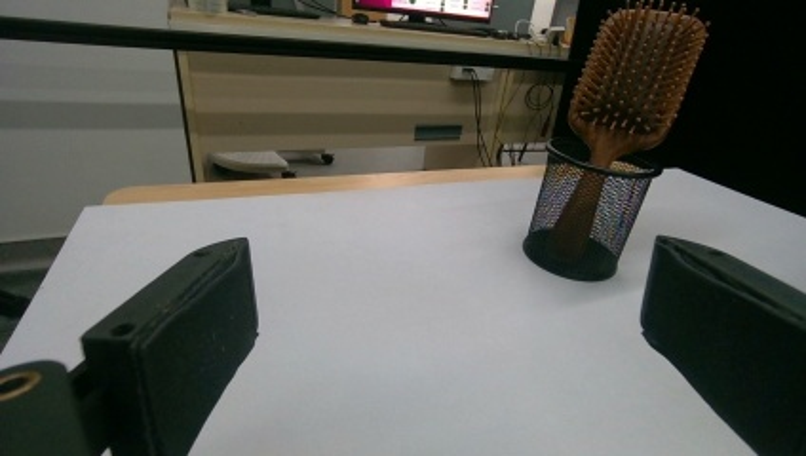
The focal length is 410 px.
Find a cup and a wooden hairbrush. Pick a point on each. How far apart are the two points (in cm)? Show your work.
Cup: at (592, 196), depth ≈ 31.3 cm
Wooden hairbrush: at (651, 38), depth ≈ 33.4 cm
Difference in the image plane ≈ 14.3 cm
Depth difference = 33.4 − 31.3 = 2.1 cm
Straight-line distance = √(difference in the image plane² + depth difference²) = √(14.3² + 2.1²) = 14.5 cm
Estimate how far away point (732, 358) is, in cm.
7.1
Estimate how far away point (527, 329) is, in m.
0.282
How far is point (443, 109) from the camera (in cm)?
162.5
